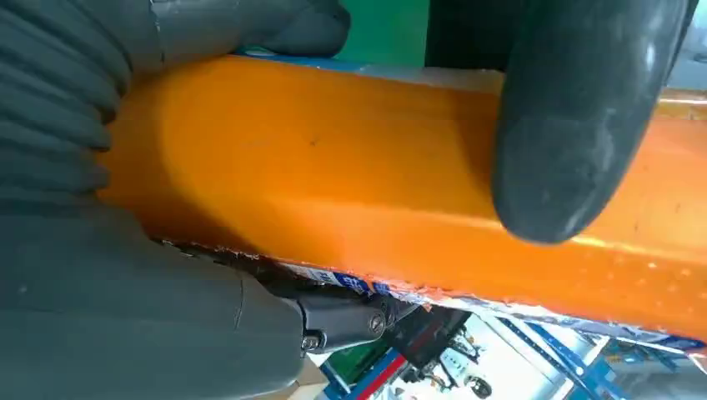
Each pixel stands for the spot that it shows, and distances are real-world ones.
1. Next, the distance between the point at <391, 43> and the point at <373, 40>.
Approximately 3.2 centimetres.
2. How much distance separates the camera from the point at <391, 43>?
I'd estimate 40.5 centimetres.
3. Let me know the depth of the point at <373, 40>.
38.2 centimetres.
